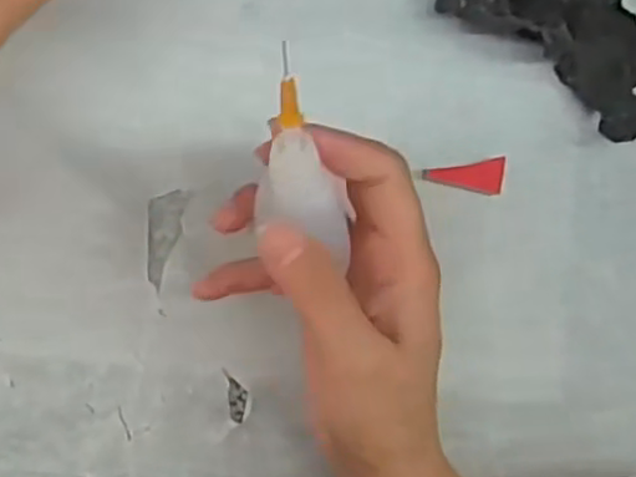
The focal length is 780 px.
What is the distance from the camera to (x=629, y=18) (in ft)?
1.181

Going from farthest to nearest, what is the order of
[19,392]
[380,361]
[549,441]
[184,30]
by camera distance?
[549,441] > [184,30] > [19,392] > [380,361]

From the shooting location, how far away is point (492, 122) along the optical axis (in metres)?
0.355

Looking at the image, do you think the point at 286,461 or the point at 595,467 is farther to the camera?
the point at 595,467

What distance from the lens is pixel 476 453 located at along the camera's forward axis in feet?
1.130

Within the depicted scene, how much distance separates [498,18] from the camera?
33.8cm

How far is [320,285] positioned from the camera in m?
0.252

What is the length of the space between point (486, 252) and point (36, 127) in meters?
0.197

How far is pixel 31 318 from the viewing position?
11.60 inches

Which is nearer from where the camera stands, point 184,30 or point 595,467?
point 184,30

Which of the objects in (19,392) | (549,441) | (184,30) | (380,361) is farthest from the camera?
(549,441)

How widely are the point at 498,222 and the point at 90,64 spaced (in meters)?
0.187

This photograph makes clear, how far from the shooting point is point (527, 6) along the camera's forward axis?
0.347 meters

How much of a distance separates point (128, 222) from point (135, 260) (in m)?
0.016

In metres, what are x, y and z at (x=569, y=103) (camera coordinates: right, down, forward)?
(0.109, -0.060, 0.366)

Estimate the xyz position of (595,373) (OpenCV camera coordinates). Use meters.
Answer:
(0.120, 0.059, 0.366)

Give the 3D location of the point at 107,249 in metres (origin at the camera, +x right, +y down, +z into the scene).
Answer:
(-0.084, 0.004, 0.302)

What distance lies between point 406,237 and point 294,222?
0.038 meters

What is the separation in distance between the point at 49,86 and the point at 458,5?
6.81 inches

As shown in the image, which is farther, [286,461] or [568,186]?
[568,186]

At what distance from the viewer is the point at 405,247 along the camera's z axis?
25.9 centimetres

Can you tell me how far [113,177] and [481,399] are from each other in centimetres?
18.2

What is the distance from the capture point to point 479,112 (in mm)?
354
